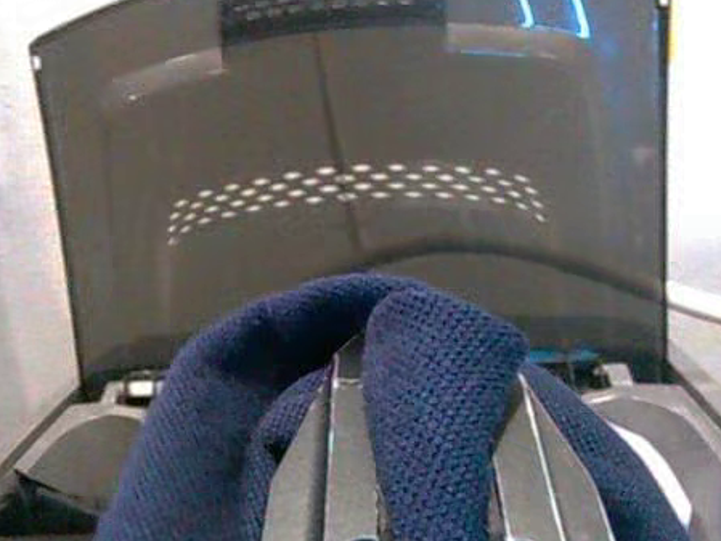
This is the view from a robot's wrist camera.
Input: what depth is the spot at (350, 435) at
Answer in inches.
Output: 3.0 inches
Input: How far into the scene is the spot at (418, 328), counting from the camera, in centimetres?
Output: 8.2 centimetres
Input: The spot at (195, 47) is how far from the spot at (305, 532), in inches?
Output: 16.3 inches
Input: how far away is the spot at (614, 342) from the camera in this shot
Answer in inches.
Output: 18.3 inches
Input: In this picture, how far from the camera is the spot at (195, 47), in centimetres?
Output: 42.6 centimetres
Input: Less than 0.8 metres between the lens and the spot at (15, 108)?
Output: Yes
